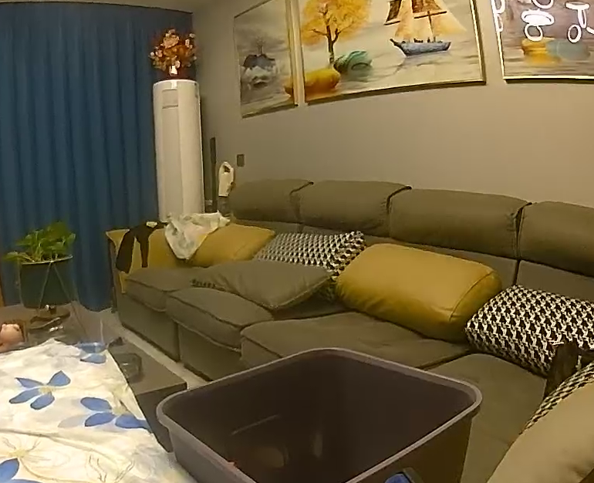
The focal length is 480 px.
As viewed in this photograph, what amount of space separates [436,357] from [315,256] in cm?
83.8

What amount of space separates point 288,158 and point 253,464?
265.5 cm

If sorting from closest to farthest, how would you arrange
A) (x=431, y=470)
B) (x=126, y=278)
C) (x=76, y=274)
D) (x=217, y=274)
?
1. (x=431, y=470)
2. (x=217, y=274)
3. (x=126, y=278)
4. (x=76, y=274)

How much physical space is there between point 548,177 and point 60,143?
3010 millimetres

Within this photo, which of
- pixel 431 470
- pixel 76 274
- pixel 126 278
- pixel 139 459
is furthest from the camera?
pixel 76 274

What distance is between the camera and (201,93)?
12.129 feet

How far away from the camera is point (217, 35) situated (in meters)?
3.457

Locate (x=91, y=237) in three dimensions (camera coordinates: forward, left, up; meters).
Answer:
(3.267, 1.482, 0.067)

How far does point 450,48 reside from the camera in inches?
79.71

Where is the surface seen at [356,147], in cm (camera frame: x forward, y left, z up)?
(255.9, -33.5, 51.2)

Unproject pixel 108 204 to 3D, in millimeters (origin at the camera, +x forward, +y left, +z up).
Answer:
(3341, 1368, 311)

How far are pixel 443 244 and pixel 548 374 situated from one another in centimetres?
91.2

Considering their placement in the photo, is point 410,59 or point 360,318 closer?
point 360,318

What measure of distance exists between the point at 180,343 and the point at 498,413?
5.065 feet

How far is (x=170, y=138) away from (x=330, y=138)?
128.8 centimetres

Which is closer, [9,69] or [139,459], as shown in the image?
[139,459]

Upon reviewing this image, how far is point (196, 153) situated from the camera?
3445 millimetres

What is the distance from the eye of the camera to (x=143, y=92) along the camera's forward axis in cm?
348.1

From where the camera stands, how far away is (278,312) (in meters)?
1.851

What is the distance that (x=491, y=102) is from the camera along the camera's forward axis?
1.914 m

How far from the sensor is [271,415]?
492 mm

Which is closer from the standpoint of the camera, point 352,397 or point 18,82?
point 352,397

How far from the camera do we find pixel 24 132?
290.5 cm
